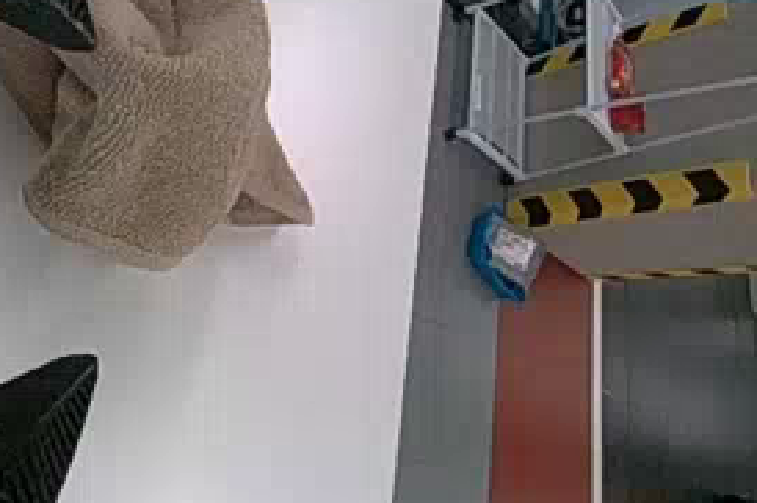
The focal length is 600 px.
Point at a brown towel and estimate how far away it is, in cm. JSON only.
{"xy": [164, 164], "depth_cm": 26.5}
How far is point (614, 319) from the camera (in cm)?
298.3
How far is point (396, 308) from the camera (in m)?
0.473
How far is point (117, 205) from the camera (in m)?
0.256
